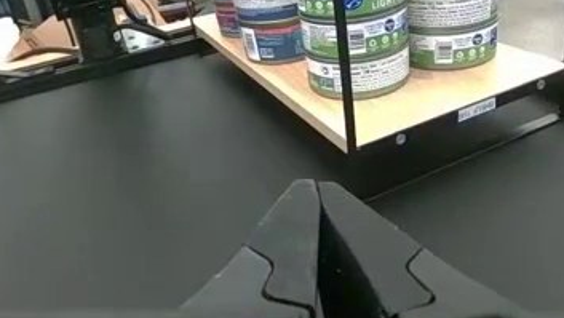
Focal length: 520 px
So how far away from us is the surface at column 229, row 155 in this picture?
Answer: 44.6 centimetres
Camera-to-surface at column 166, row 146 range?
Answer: 47.6 centimetres
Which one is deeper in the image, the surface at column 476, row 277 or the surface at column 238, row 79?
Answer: The surface at column 238, row 79
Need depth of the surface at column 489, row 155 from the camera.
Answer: 39.3 centimetres
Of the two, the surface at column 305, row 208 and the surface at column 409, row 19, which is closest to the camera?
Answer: The surface at column 305, row 208
